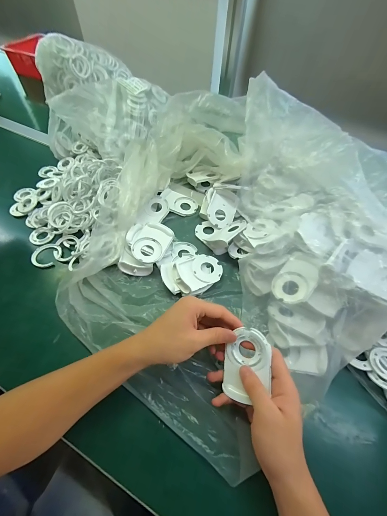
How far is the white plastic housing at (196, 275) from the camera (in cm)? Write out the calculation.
Edge pixels: (176, 270), (223, 270)
True size ≈ 8.0 cm
Apparent size = 223 - 176 = 47 px
Focal length ≈ 230 px
Distance from the camera = focal length * true size / apparent size = 230 * 8.0 / 47 = 39.1 cm
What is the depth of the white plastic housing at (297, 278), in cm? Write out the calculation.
Edge pixels: (272, 281), (318, 280)
True size ≈ 7.1 cm
Apparent size = sqrt((318 - 272)^2 + (281 - 280)^2) = 46 px
Distance from the camera = focal length * true size / apparent size = 230 * 7.1 / 46 = 35.5 cm
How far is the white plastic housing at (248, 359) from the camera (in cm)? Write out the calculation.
Edge pixels: (250, 328), (247, 405)
True size ≈ 9.4 cm
Apparent size = sqrt((250 - 247)^2 + (405 - 328)^2) = 77 px
Distance from the camera = focal length * true size / apparent size = 230 * 9.4 / 77 = 28.1 cm
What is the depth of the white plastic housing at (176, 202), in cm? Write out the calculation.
Edge pixels: (160, 195), (197, 210)
True size ≈ 8.8 cm
Apparent size = sqrt((197 - 160)^2 + (210 - 195)^2) = 40 px
Distance from the camera = focal length * true size / apparent size = 230 * 8.8 / 40 = 50.6 cm
